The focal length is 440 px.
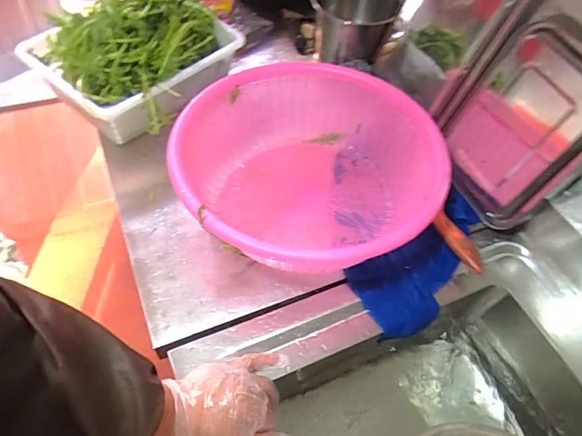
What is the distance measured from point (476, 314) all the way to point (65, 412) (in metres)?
0.628

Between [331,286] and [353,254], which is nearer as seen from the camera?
[353,254]

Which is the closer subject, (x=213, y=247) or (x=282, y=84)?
(x=213, y=247)

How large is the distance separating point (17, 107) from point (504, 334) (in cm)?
220.2

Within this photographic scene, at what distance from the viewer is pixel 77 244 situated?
156.4 centimetres

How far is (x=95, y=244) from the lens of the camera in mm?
1554

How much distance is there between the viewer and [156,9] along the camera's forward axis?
2.375 feet

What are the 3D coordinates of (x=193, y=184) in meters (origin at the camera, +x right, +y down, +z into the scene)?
(-0.138, -0.048, 0.618)

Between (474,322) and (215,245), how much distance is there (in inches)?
18.00

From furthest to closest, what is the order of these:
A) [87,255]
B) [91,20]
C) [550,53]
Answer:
[87,255] > [91,20] > [550,53]

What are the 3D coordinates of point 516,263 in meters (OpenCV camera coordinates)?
(0.344, 0.069, 0.663)

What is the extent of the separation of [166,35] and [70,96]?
190 millimetres

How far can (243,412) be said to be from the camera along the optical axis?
451 millimetres

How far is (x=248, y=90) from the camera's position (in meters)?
0.708

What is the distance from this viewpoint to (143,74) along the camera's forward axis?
28.62 inches

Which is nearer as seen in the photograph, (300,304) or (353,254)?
(353,254)

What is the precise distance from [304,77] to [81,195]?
1.266 meters

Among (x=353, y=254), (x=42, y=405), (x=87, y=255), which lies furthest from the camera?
(x=87, y=255)

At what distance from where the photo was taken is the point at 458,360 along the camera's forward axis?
0.685m

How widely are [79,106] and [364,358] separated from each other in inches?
23.10

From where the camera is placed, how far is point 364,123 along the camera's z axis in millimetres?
723

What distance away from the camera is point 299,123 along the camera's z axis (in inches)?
30.24

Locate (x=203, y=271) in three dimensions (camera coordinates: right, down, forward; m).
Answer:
(-0.121, 0.074, 0.607)
